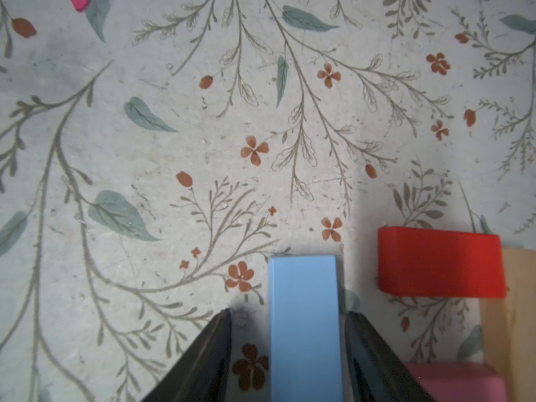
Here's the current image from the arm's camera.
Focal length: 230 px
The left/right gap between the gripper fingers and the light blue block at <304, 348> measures 4 mm right.
